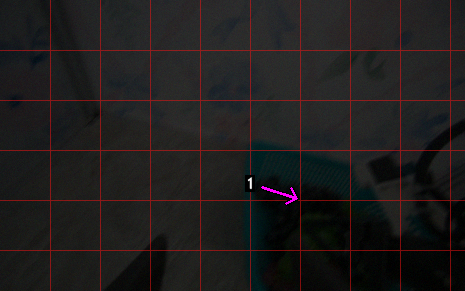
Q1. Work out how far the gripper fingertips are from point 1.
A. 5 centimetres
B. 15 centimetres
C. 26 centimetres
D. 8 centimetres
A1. C

